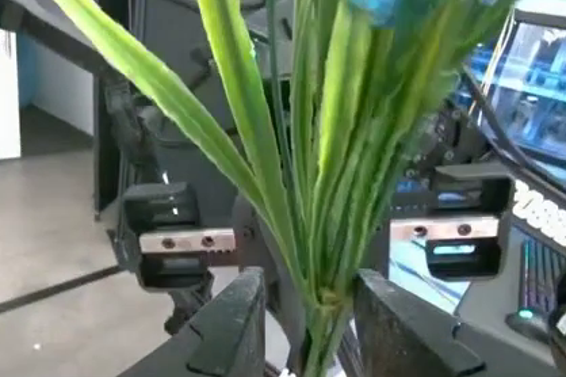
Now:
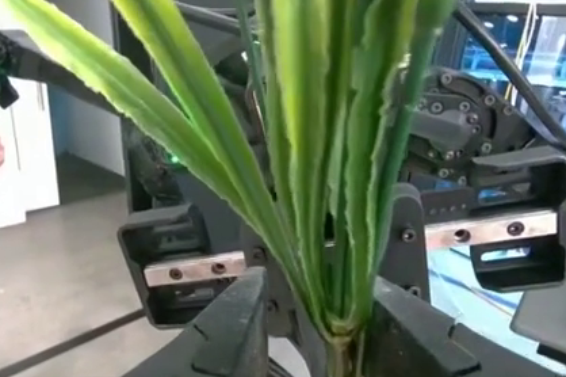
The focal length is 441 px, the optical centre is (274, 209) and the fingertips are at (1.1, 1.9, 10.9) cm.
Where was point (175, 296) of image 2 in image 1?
[163, 262]
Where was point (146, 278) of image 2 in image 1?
[141, 245]
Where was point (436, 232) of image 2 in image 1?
[399, 227]
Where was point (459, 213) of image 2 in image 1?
[420, 212]
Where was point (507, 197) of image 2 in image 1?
[460, 202]
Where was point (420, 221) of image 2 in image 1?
[387, 216]
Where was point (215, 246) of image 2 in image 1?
[205, 220]
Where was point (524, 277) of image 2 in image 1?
[465, 270]
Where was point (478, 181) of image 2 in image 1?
[439, 185]
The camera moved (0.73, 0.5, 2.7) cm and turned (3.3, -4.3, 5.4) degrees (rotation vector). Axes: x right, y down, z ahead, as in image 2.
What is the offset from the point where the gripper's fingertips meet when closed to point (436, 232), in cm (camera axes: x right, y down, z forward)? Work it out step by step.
Match in image 1: (399, 227)
Lens distortion: small
Corrected for the turn = (399, 227) rotated by (-3.3, 4.3, -5.4) degrees = (438, 239)
Disparity in y = 239 - 232 = 7 px, too small to triangulate
Depth ≈ 17.5 cm
Right of the camera = (x - centre x) × depth / focal length = (436 - 274) × 17.5 / 441 = 6.4 cm
Down from the camera = (y - centre y) × depth / focal length = (232 - 209) × 17.5 / 441 = 0.9 cm
From the fingertips = (right, down, depth) - fingertips = (6.4, 0.9, 17.5) - (1.1, 1.9, 10.9) = (5.3, -1.0, 6.6) cm
If I closed now, would that point be between the fingertips? no
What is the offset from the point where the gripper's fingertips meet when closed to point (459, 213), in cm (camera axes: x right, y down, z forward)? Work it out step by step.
Match in image 1: (420, 212)
Lens distortion: small
Corrected for the turn = (420, 212) rotated by (-3.3, 4.3, -5.4) degrees = (459, 222)
Disparity in y = 222 - 213 = 9 px, too small to triangulate
Depth ≈ 17.8 cm
Right of the camera = (x - centre x) × depth / focal length = (459 - 274) × 17.8 / 441 = 7.5 cm
Down from the camera = (y - centre y) × depth / focal length = (213 - 209) × 17.8 / 441 = 0.2 cm
From the fingertips = (right, down, depth) - fingertips = (7.5, 0.2, 17.8) - (1.1, 1.9, 10.9) = (6.4, -1.7, 6.9) cm
If I closed now, would that point be between the fingertips? no
